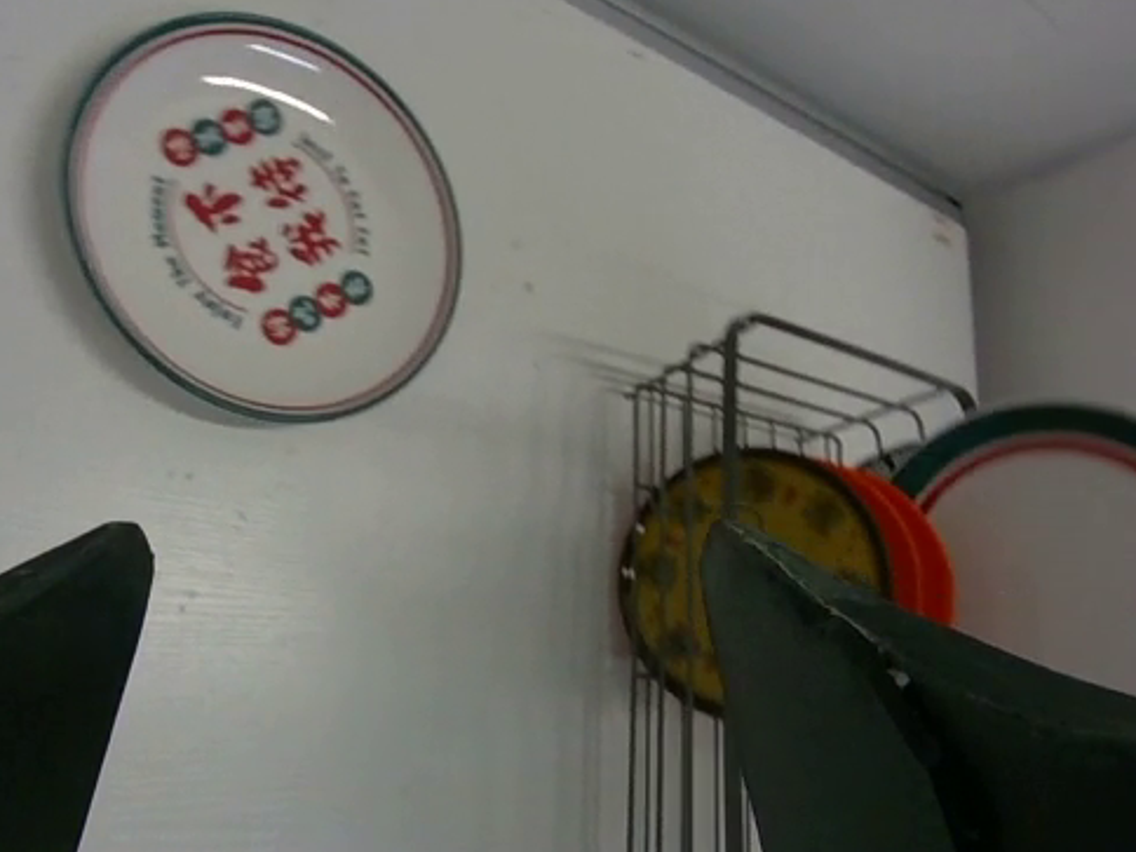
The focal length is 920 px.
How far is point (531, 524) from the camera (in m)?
0.516
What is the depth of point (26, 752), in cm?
10.9
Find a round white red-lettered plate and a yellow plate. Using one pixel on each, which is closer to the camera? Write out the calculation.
Round white red-lettered plate: at (264, 219), depth ≈ 44.9 cm
Yellow plate: at (794, 498), depth ≈ 50.1 cm
Comparison: 44.9 < 50.1
Answer: round white red-lettered plate
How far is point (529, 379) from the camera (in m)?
0.531
